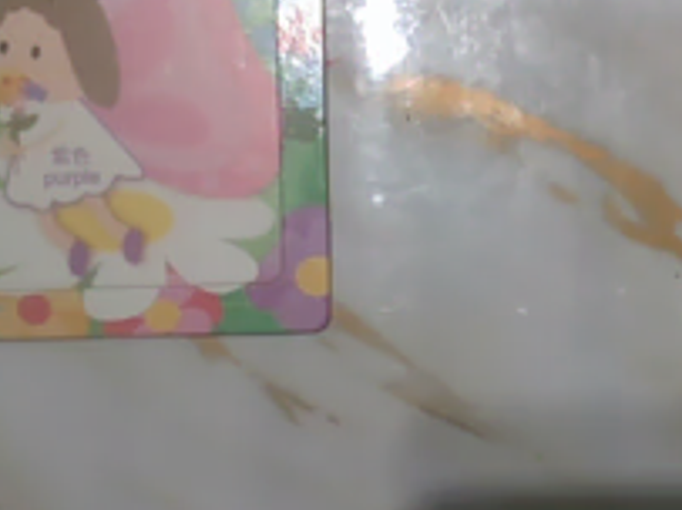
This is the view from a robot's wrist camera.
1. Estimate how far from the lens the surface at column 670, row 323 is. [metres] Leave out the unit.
0.424
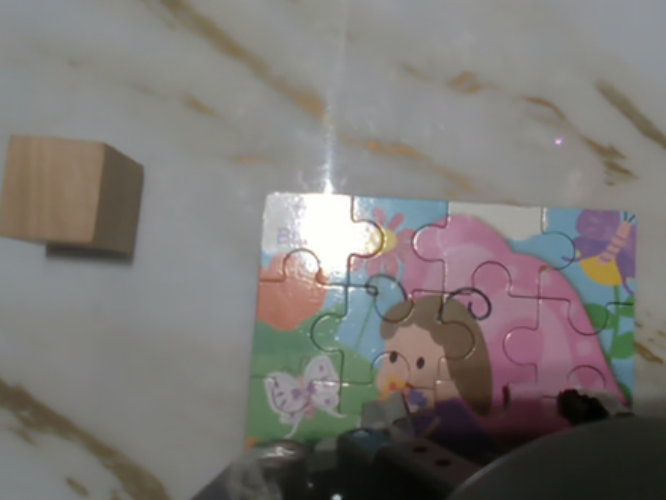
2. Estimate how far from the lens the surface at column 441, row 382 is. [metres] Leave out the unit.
0.214
